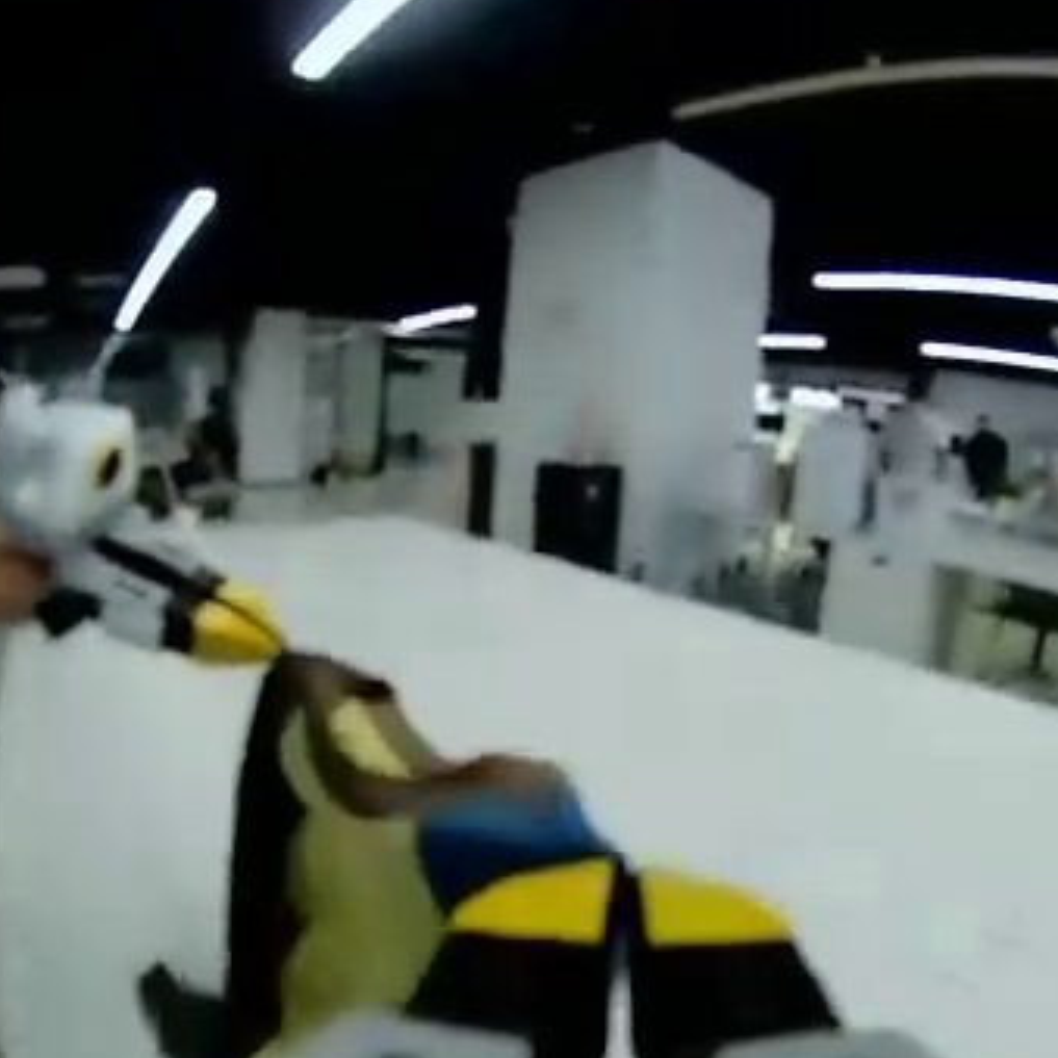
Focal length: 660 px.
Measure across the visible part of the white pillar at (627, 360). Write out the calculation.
Actual span ≈ 137.4 cm
Edge pixels: (505, 349), (760, 372)
Span in pixels = √((760 − 505)² + (372 − 349)²) = 256 px
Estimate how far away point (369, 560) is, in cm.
138.4
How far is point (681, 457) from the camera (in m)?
3.14
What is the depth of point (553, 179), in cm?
307.4
